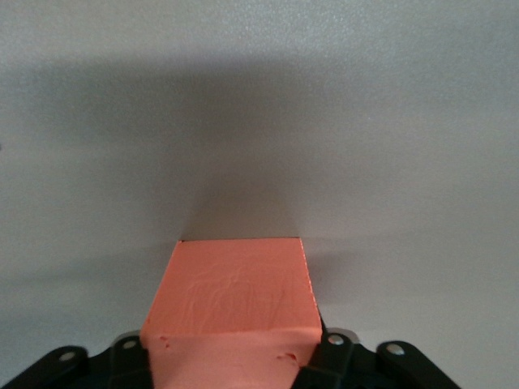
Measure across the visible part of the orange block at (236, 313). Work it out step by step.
True span ≈ 6.2 cm
Endpoints: (148, 313), (318, 313)
Apparent span = 318 − 148 = 170 px
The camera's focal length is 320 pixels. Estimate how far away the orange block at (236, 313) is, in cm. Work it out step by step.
Depth = focal length × true span ÷ apparent span = 320 × 6.2 ÷ 170 = 11.7 cm
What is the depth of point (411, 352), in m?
0.103
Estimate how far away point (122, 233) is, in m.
0.156
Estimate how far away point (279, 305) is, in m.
0.117
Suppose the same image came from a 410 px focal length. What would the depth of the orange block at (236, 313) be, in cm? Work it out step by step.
Depth = focal length × true span ÷ apparent span = 410 × 6.2 ÷ 170 = 15.0 cm
